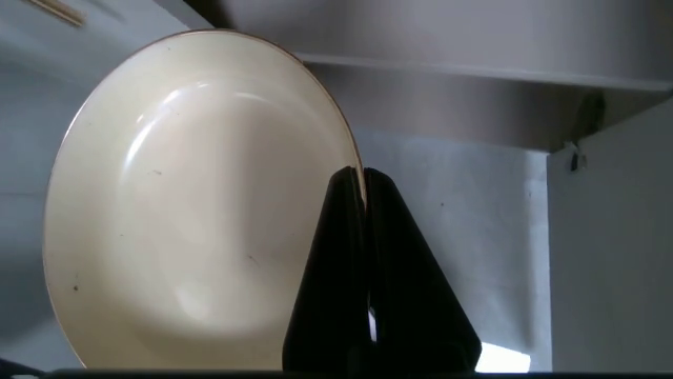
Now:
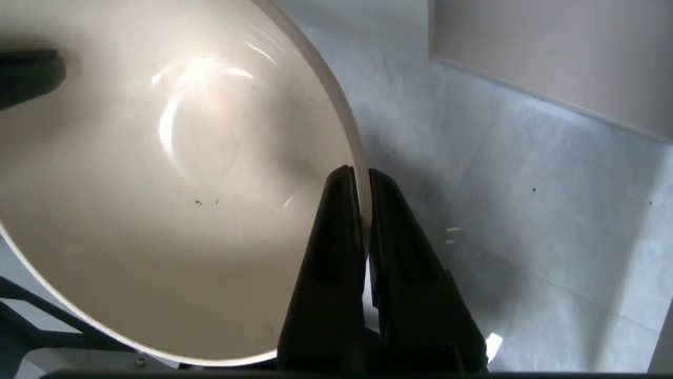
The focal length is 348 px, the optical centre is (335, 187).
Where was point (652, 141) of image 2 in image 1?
[515, 148]
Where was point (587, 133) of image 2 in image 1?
[467, 152]
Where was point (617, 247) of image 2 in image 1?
[517, 237]
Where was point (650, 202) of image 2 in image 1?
[529, 194]
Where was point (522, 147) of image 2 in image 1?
[423, 174]
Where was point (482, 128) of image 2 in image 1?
[390, 167]
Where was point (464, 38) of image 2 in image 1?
[344, 107]
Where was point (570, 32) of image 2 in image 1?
[414, 88]
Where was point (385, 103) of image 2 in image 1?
hidden
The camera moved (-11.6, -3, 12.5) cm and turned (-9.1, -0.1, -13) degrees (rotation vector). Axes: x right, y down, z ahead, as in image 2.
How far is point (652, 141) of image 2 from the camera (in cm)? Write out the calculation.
In image 1: (515, 148)
Lens distortion: small
Without the rotation = (515, 148) rotated by (9.1, 0.1, 13) degrees = (530, 134)
Disparity in x = 530 − 652 = -122 px
Pixels from centre = 530 − 335 = 195 px
Depth = (focal length × move right − pixels from centre × move ahead) / disparity = (348 × (-11.6) − 195 × 12.5) / (-122) = (-4036.8 − 2437.5) / (-122) = -6474.3 / (-122) = 53.1 cm
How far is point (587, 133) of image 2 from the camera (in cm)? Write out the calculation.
In image 1: (467, 152)
Lens distortion: small
Without the rotation = (467, 152) rotated by (9.1, 0.1, 13) degrees = (482, 127)
Disparity in x = 482 − 587 = -105 px
Pixels from centre = 482 − 335 = 147 px
Depth = (focal length × move right − pixels from centre × move ahead) / disparity = (348 × (-11.6) − 147 × 12.5) / (-105) = (-4036.8 − 1837.5) / (-105) = -5874.3 / (-105) = 55.9 cm
